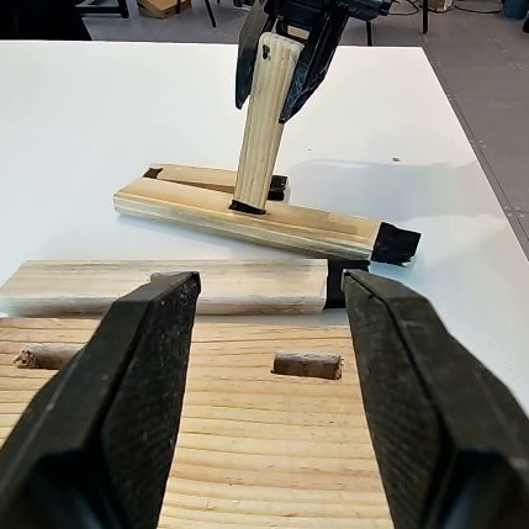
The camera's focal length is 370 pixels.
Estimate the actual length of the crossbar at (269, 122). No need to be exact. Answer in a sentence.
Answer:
Physically, the crossbar at (269, 122) is about 12 cm in length.
